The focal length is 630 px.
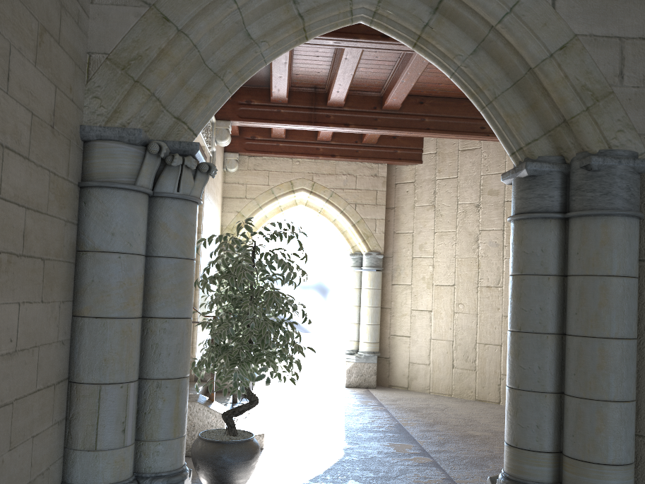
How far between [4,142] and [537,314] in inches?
77.4

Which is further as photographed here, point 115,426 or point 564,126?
point 564,126

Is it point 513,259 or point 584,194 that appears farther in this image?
point 513,259

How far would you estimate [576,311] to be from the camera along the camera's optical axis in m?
2.40

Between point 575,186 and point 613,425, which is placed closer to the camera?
point 613,425

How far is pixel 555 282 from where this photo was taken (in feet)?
8.16

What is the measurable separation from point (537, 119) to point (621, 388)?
1.09 meters

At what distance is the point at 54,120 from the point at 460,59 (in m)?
1.56

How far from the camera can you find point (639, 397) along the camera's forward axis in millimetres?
2426

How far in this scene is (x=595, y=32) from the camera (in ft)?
8.02

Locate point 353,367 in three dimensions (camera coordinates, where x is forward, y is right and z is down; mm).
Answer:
(8010, 401, 1612)

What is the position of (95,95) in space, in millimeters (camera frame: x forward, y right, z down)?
(2278, -820, -531)

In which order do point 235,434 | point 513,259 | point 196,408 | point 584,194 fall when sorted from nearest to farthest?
1. point 584,194
2. point 513,259
3. point 235,434
4. point 196,408

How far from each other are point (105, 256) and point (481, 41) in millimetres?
1671

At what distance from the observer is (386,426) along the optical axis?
566 cm

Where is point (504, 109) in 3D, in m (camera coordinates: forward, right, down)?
(2.56, 0.74, -0.53)

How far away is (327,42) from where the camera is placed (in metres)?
4.42

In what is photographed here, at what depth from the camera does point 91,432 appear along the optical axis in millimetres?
2148

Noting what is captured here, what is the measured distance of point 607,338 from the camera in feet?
7.72

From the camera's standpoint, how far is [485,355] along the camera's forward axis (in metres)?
7.36

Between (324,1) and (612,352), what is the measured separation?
175cm

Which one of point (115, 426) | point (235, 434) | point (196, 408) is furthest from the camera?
point (196, 408)

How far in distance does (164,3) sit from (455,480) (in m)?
3.31
